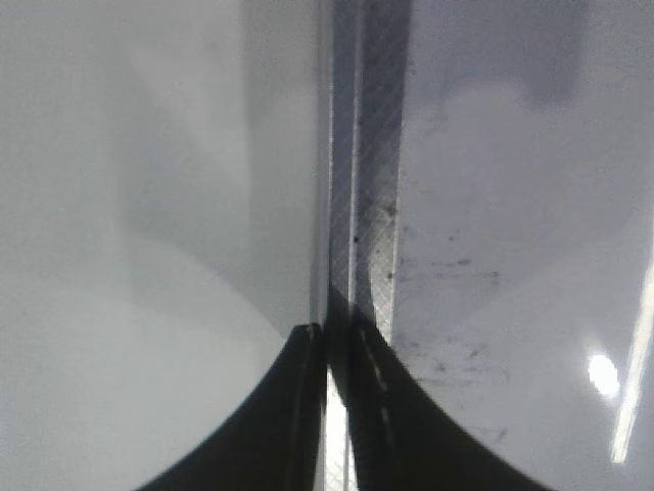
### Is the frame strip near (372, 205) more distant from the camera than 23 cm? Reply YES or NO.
NO

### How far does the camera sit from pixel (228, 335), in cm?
around 12.6 cm

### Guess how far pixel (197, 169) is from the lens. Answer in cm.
around 11.2 cm

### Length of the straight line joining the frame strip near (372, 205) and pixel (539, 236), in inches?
around 1.6 in

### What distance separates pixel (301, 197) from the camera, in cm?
around 11.7 cm

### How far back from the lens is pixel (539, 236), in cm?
around 12.1 cm

